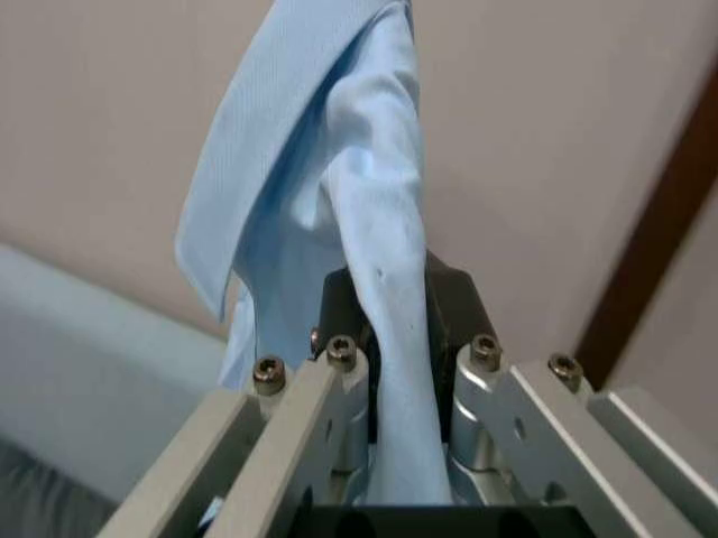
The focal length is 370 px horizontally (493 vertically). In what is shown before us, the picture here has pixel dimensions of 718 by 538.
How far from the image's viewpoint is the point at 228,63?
0.562 meters

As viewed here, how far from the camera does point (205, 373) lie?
74.5 centimetres

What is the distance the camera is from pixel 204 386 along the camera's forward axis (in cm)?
73.6

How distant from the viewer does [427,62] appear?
496 millimetres

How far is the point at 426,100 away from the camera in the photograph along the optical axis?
50.7cm

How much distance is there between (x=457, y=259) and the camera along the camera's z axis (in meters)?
0.569

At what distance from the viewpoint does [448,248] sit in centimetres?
57.2
